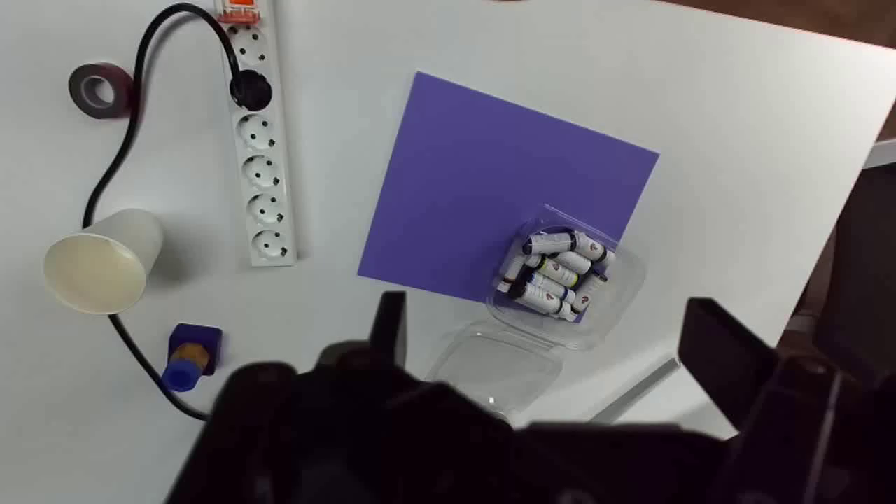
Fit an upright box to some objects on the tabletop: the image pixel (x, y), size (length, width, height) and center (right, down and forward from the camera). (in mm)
- electrical tape roll: [83, 82]; [49, 47, 29]; [-335, -159, 505] mm

